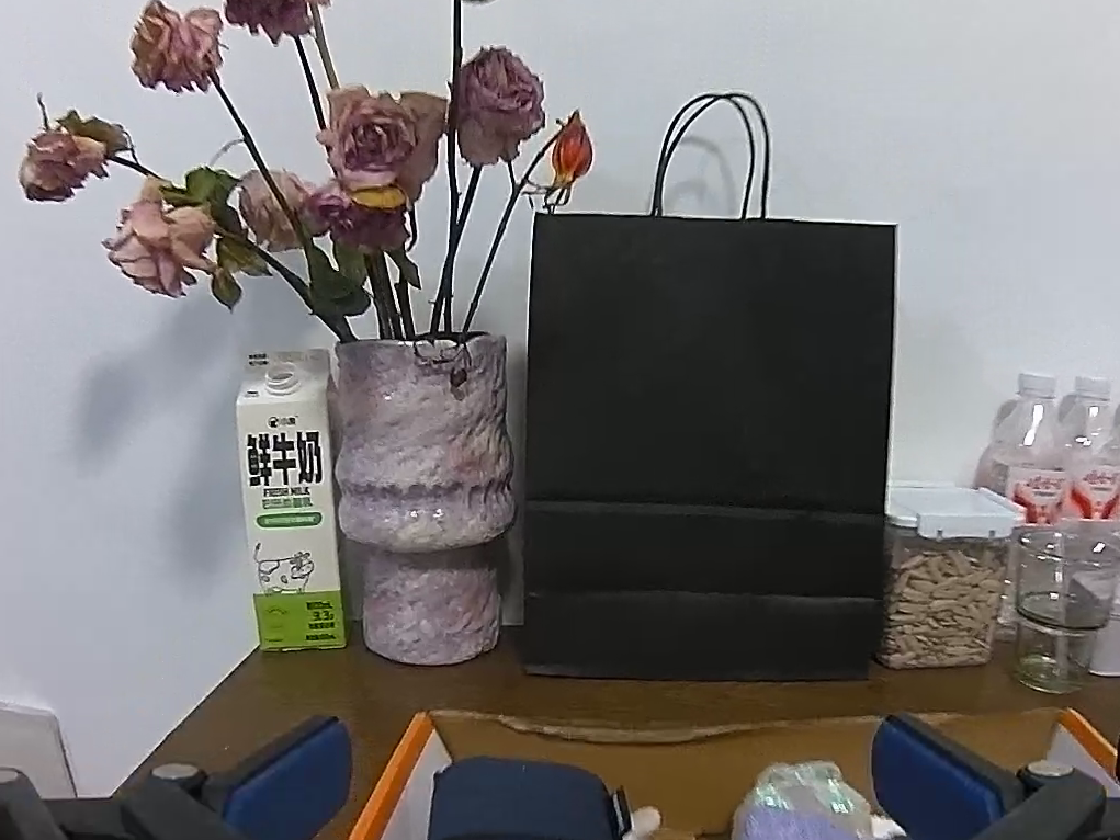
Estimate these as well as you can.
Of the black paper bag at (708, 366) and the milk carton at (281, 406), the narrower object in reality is the milk carton.
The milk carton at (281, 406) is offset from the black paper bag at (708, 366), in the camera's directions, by 319mm left, 19mm down and 28mm forward.
